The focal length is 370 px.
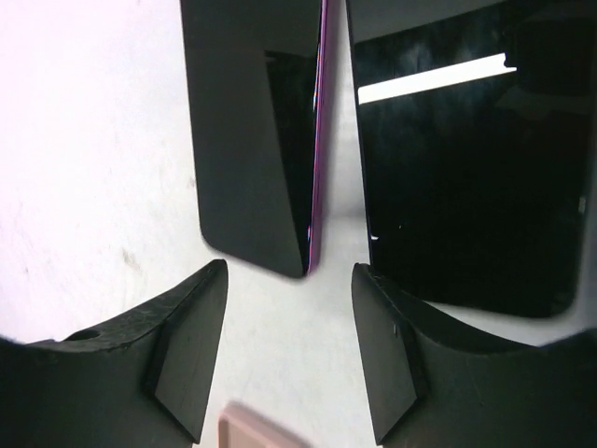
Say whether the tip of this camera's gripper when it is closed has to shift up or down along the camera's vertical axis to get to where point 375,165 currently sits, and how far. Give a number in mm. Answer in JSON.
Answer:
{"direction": "up", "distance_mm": 41}

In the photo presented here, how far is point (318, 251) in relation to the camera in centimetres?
17.5

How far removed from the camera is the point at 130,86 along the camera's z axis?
205 mm

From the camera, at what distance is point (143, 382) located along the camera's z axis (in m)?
0.067

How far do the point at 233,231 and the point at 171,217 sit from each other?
53mm

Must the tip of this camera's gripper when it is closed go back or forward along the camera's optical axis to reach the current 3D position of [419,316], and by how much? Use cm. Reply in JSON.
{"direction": "back", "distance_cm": 6.1}

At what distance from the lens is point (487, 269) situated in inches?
5.30

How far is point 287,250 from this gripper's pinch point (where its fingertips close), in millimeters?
30

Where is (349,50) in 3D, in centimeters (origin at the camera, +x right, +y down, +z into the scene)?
(2.0, -6.5, 13.9)

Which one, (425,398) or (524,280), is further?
(524,280)

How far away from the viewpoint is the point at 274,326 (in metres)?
0.210

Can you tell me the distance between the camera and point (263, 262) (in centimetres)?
19.1

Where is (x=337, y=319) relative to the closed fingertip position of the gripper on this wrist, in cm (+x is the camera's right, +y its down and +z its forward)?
(2.3, 3.0, 3.5)

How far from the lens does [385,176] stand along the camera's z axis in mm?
142

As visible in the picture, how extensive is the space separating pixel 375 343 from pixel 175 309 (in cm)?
5.8

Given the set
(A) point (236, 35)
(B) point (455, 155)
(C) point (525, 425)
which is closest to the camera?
(C) point (525, 425)

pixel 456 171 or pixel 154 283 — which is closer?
pixel 456 171

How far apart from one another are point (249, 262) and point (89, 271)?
0.598 feet

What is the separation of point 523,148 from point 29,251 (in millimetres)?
413

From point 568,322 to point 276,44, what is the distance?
0.151 metres

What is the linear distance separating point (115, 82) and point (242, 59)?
0.099m

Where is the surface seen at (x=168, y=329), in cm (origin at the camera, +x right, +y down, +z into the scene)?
(-2.8, 2.3, 8.0)

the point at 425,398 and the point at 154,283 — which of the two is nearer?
the point at 425,398

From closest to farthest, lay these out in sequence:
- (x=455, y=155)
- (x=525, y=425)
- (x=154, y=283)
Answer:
(x=525, y=425) → (x=455, y=155) → (x=154, y=283)

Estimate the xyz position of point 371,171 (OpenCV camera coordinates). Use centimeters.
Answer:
(3.0, -2.0, 14.4)

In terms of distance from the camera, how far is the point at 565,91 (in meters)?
0.106

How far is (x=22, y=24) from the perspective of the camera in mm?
238
